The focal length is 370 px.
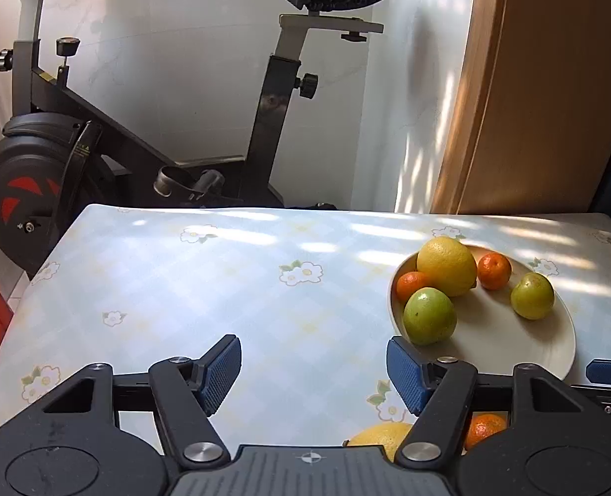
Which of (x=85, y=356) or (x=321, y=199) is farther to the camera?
(x=321, y=199)

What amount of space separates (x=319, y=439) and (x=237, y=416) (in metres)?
0.063

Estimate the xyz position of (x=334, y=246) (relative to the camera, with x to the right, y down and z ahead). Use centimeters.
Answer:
(3.2, -0.2, 41.9)

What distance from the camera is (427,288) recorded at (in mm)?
301

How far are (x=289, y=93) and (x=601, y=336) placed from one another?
66.9cm

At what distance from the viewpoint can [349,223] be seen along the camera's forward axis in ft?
1.495

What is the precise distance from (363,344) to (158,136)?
92.3 centimetres

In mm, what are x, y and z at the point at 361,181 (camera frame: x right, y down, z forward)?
(165, -197, 1075)

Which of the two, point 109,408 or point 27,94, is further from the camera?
point 27,94

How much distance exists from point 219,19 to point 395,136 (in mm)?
548

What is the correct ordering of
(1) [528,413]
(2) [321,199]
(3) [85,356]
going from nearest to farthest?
1. (1) [528,413]
2. (3) [85,356]
3. (2) [321,199]

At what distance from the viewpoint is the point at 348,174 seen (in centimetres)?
113.8

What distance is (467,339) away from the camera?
1.021 feet

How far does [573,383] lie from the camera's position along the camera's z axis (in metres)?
0.267

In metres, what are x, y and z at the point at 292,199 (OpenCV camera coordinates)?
(-0.041, -0.153, 1.172)

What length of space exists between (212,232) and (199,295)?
0.105m

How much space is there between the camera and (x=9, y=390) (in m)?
0.236

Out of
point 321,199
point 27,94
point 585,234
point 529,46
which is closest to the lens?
point 529,46

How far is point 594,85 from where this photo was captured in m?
0.393

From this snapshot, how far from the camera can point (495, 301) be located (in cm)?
34.7

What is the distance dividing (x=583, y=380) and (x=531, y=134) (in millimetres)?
350

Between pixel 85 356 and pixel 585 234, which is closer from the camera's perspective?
pixel 85 356

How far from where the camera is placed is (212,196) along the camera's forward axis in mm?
604
